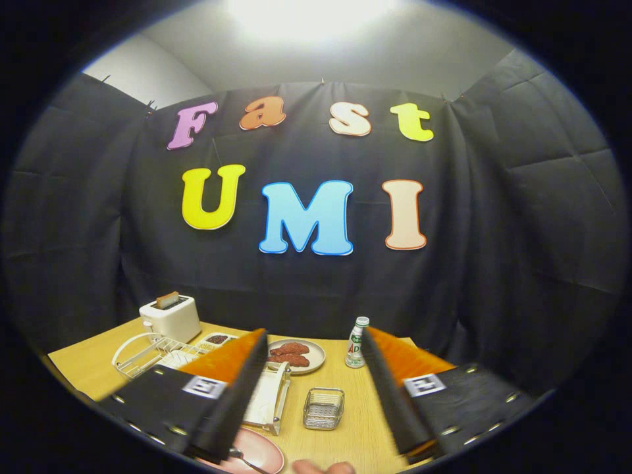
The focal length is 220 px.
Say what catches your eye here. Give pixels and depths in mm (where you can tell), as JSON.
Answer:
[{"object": "wooden table", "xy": [87, 368]}, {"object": "small bottle", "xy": [357, 343]}, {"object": "white wire rack", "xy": [149, 351]}, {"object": "white toaster", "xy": [171, 318], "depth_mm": 511}, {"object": "pink plate", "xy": [265, 450]}, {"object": "dish rack", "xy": [274, 395], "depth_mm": 368}]

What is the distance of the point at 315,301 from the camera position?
756mm

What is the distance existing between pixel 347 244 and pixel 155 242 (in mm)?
845

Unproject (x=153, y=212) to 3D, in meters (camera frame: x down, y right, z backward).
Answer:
(-0.142, -0.759, -0.797)

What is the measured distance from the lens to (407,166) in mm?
768

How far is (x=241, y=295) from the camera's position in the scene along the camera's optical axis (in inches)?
30.33

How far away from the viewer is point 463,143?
0.727m

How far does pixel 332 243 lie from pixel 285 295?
0.908 ft

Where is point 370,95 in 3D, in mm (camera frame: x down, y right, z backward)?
(-789, 261, -797)

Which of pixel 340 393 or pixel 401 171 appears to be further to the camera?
pixel 401 171

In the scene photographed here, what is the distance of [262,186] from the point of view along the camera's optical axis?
0.788 metres

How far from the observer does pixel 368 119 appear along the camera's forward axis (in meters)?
0.791

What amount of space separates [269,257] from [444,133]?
100.2cm

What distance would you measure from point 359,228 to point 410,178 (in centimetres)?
31.3

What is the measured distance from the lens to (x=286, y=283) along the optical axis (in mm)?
766

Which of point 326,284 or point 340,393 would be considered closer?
point 340,393

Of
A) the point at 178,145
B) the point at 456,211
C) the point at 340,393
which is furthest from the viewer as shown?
the point at 178,145

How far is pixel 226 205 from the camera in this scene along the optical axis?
78.9cm
